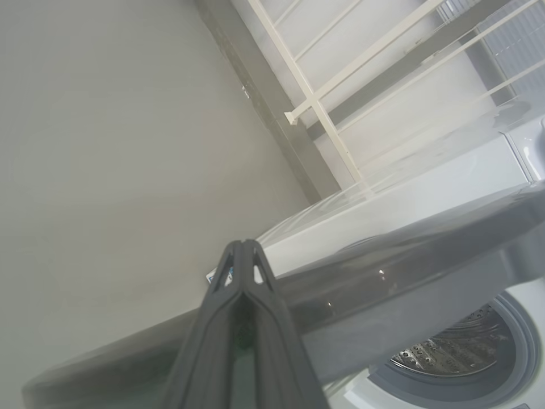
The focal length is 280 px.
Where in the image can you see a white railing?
[311,99]

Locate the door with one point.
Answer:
[399, 284]

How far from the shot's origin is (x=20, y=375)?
39.4cm

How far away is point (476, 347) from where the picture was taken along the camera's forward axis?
49.1 cm

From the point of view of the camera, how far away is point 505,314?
1.411 ft

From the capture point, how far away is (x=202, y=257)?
717 mm

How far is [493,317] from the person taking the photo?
0.449 meters

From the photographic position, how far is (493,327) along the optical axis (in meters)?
0.463

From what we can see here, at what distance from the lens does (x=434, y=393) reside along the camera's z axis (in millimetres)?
541

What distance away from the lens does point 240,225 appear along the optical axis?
0.848 meters
